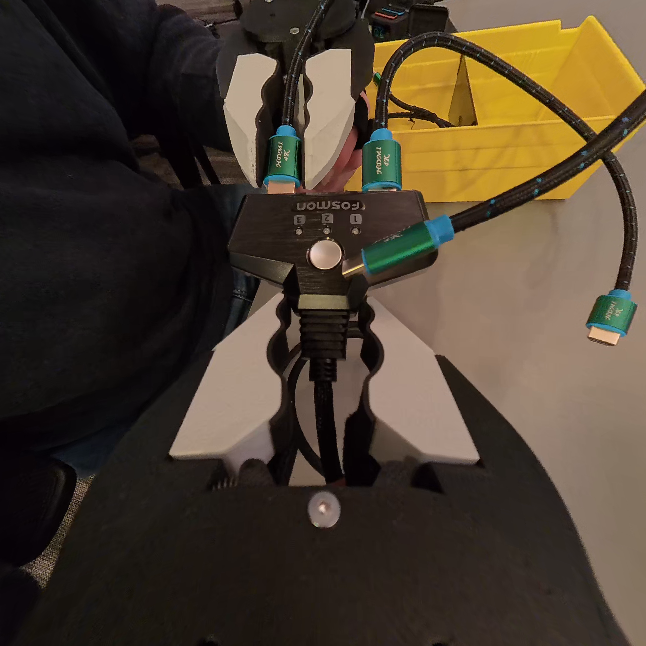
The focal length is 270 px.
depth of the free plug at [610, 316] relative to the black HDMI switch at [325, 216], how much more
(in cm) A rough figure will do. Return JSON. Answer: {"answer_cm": 5}
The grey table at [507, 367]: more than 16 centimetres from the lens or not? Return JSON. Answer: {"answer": true}
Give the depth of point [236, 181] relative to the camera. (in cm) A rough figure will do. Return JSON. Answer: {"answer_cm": 156}
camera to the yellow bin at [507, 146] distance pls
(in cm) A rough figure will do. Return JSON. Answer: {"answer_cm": 29}
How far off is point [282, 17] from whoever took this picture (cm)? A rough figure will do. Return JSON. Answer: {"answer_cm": 17}
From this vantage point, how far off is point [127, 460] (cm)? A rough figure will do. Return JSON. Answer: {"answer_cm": 6}
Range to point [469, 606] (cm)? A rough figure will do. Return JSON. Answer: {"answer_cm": 4}
